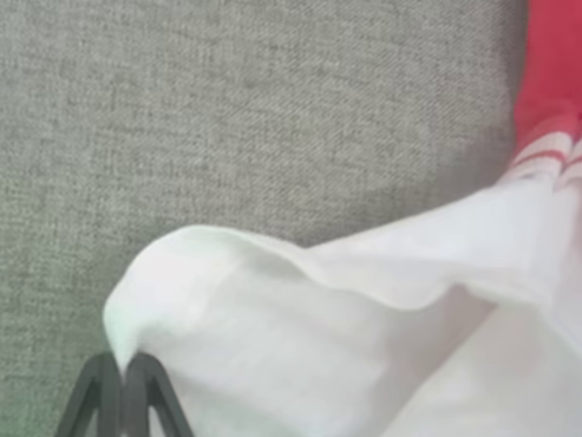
How far is it from point (341, 190) over to point (341, 209), in centimeters?
Roughly 0.4 centimetres in a straight line.
How far from the camera would you say point (341, 190) is, in centimeters?
It's about 12.6 centimetres away.
I'm checking: point (397, 209) further than 6 centimetres from the camera? (yes/no)
yes
Which object lies further away from the lens, point (102, 285) or point (341, 209)?
Farther: point (341, 209)
Can you tell if point (220, 199) is more than 8 centimetres away from the camera? (yes/no)
yes
depth of point (313, 217)
Report lengths in centimeters.
I'd estimate 12.2 centimetres.
